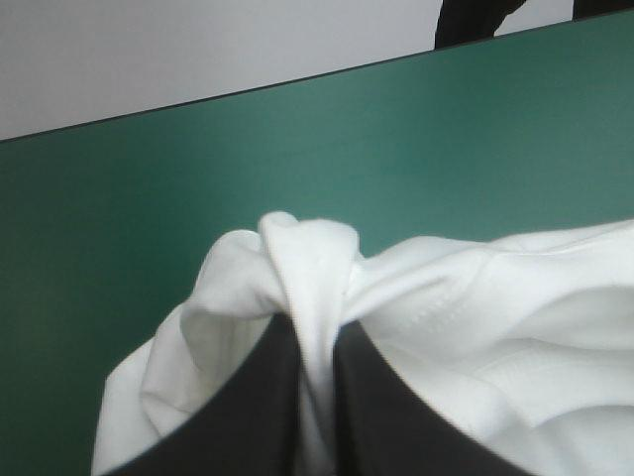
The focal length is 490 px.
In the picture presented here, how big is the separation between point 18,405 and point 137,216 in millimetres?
104

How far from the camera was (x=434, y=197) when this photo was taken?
27.8 cm

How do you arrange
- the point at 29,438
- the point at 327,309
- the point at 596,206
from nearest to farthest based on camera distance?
the point at 327,309
the point at 29,438
the point at 596,206

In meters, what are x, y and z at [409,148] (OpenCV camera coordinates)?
(0.058, -0.039, 0.295)

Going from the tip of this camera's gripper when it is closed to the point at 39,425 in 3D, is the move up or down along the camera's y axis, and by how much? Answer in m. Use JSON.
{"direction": "down", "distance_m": 0.063}

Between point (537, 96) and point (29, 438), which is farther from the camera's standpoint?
point (537, 96)

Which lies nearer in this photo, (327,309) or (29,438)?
(327,309)

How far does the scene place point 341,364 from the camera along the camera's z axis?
0.294 ft

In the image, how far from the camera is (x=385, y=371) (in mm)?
87

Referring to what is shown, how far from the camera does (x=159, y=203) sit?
0.27 metres

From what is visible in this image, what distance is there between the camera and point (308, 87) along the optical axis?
0.32m

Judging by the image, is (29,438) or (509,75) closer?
(29,438)

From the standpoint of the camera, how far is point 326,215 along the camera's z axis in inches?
10.72

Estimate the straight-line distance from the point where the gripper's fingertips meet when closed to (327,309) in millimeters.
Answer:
19

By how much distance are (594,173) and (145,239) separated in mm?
258

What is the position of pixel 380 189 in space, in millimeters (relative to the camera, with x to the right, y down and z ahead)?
(39, -14, 280)

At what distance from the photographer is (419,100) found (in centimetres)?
31.4

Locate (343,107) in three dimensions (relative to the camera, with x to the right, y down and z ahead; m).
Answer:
(0.019, -0.067, 0.310)

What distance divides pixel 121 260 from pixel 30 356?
5.9 cm

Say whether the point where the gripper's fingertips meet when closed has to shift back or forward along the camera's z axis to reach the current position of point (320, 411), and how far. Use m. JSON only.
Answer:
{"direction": "back", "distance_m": 0.024}

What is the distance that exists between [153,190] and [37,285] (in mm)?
75

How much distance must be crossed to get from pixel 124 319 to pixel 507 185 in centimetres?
21.9

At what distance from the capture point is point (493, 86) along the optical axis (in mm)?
321

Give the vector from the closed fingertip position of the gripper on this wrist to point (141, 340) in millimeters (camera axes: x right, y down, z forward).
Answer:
(-85, 30, 118)

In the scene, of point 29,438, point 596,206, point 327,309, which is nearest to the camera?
point 327,309

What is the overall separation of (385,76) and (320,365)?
10.27 inches

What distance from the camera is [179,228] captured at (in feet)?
0.88
